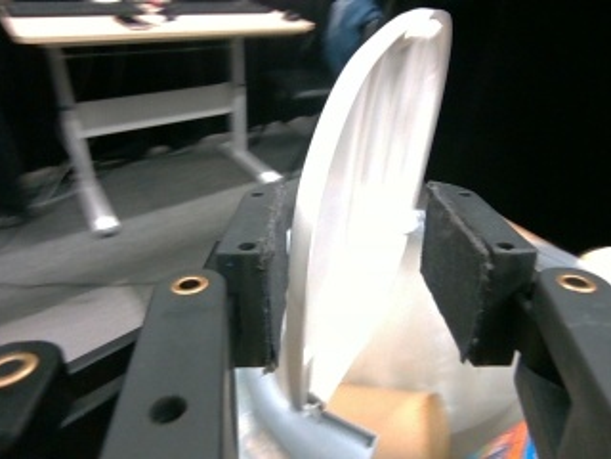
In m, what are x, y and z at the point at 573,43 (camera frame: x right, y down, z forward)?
(0.786, -0.546, 1.162)

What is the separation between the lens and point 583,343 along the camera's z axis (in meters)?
0.058

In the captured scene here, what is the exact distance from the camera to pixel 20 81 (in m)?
1.698

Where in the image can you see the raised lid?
[361,192]

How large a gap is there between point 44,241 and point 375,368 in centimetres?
166.6

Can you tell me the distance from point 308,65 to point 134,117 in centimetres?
92.3

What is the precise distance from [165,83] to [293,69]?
2.105ft

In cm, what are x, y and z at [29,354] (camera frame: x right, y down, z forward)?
(-4.1, 1.9, 6.3)

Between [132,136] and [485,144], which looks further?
[132,136]

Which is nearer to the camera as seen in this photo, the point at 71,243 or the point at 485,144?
the point at 485,144

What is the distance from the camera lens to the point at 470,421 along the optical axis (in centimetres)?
30.8

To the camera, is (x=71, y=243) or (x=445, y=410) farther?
(x=71, y=243)

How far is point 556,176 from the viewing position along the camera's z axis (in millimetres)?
1289

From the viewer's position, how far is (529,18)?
124.8 cm

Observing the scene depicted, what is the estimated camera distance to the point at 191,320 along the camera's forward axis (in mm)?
66

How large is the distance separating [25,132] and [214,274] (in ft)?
6.971

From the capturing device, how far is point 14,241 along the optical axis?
1.609 m

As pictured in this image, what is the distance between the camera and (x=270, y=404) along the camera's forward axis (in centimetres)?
15.2
